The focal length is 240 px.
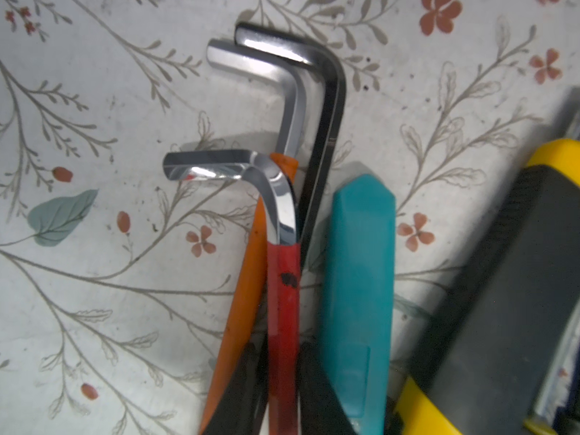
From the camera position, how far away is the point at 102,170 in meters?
0.096

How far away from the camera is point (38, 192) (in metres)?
0.096

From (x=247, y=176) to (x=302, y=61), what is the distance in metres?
0.048

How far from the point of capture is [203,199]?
0.098 metres

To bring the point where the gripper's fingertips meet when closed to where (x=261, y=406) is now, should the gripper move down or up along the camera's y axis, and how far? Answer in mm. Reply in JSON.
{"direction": "down", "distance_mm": 17}

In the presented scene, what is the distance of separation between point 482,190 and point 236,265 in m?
0.103

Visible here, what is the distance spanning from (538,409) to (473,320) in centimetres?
4.6

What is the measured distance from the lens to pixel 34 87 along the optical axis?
0.093 meters

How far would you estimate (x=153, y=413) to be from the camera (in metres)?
0.103

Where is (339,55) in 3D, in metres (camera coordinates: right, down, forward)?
(0.019, -0.059, 0.096)

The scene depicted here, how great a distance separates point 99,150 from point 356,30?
112mm

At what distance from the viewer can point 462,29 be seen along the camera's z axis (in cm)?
9.7

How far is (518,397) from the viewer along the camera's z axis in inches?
3.59

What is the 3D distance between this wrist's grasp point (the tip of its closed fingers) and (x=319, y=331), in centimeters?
2.0

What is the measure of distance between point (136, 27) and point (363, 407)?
16.3 cm

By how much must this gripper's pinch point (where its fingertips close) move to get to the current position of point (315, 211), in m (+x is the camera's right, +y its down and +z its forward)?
(0.016, -0.053, 0.003)

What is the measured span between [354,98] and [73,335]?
0.492ft

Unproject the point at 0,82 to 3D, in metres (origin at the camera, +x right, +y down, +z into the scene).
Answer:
(-0.118, -0.051, 0.093)

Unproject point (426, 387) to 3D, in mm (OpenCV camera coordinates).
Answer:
(50, 58, 92)

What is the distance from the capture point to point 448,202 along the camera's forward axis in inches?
3.99

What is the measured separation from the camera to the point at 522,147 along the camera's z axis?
0.331 ft

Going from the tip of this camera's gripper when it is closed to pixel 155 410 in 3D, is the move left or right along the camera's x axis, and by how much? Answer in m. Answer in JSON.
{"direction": "left", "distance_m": 0.053}
